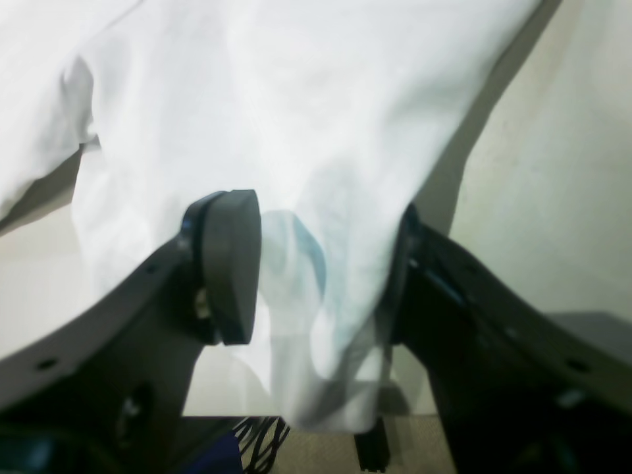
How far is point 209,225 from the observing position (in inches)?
3.49

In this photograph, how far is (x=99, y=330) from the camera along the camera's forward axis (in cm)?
6.4

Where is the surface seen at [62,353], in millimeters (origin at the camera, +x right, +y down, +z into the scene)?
(-40, 18, 59)

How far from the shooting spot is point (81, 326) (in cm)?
6.6

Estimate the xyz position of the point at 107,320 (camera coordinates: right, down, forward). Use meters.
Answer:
(-0.038, 0.015, 0.067)

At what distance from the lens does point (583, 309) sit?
0.115m

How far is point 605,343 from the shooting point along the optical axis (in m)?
0.112

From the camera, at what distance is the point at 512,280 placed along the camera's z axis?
0.123 meters

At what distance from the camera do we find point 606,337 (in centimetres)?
11.2

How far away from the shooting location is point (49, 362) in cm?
5.6

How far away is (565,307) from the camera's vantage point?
117 mm
